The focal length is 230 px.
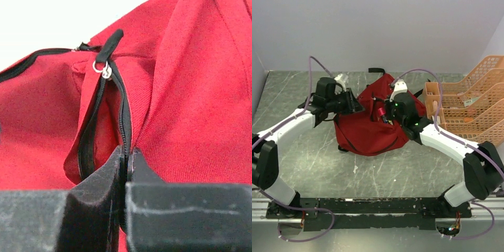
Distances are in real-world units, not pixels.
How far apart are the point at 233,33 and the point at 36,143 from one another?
0.824 feet

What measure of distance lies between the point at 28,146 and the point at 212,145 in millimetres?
201

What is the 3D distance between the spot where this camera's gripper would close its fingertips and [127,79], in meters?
0.066

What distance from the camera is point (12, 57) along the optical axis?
1.305ft

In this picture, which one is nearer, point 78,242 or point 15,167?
point 78,242

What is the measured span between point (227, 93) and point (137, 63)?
0.098 metres

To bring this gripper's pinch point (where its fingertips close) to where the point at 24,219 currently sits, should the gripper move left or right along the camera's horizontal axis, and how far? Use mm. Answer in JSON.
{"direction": "left", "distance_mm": 17}

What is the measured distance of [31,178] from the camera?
0.862 ft

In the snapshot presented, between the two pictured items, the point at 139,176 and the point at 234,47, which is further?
the point at 234,47

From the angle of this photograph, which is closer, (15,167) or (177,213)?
(177,213)

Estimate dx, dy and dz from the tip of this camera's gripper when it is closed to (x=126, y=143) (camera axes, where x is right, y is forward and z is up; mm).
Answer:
(-2, -4, 7)

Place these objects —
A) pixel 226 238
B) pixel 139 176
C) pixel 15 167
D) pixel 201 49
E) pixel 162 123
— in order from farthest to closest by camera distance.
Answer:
1. pixel 15 167
2. pixel 201 49
3. pixel 162 123
4. pixel 139 176
5. pixel 226 238

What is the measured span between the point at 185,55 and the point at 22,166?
215 millimetres

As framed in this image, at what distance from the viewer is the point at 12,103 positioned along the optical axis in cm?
25.3

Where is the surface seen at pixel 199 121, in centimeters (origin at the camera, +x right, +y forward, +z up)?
(7.0, 21.2, 0.5)

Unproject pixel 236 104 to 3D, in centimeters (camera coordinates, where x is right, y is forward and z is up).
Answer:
(11.3, 22.7, 2.2)

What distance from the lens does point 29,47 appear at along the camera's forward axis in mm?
398

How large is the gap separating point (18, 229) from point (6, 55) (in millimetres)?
439

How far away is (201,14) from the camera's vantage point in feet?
0.772

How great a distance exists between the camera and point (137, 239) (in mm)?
29

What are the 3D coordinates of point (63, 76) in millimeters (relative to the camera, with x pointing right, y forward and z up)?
(-68, 253, 54)

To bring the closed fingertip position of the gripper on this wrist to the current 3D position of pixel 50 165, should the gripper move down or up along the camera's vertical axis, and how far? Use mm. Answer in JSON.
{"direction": "down", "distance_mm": 27}

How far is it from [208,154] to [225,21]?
15.0cm

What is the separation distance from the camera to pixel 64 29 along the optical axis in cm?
39.5

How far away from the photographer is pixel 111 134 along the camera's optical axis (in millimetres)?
217

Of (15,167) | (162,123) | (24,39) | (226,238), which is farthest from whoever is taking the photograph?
(24,39)

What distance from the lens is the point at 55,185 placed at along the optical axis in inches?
10.15
